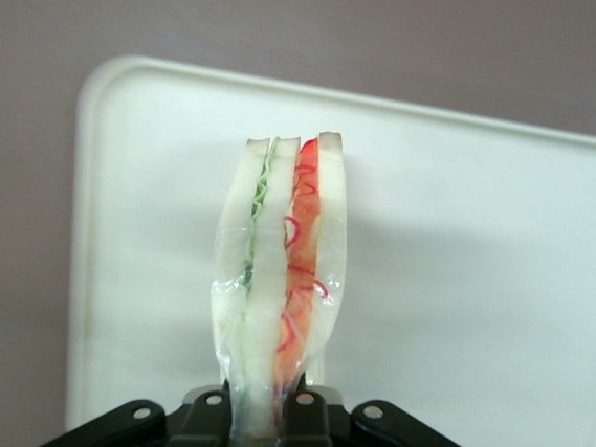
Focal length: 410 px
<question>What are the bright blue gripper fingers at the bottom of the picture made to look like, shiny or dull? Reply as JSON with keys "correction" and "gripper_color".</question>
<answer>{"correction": "The gripper fingers are not bright blue; they are black.", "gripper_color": "black"}</answer>
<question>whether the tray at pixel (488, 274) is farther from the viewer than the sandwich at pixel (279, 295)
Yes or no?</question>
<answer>Yes.</answer>
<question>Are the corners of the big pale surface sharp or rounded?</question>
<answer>Rounded</answer>
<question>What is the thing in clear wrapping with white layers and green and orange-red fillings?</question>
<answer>A wrapped sandwich</answer>
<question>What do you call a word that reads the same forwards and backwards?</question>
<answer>A palindrome</answer>
